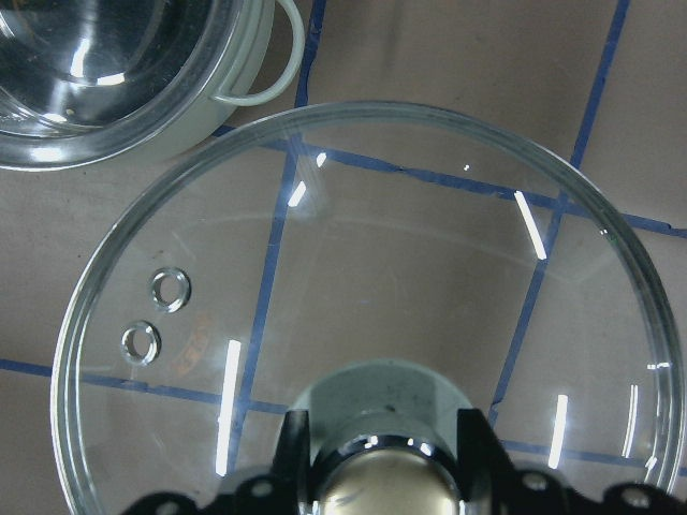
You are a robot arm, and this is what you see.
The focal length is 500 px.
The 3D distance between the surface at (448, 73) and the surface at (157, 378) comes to 334 mm.
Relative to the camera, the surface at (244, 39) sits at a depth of 276 mm.
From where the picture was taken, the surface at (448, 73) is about 400 mm away.
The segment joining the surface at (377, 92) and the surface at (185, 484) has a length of 354 mm.
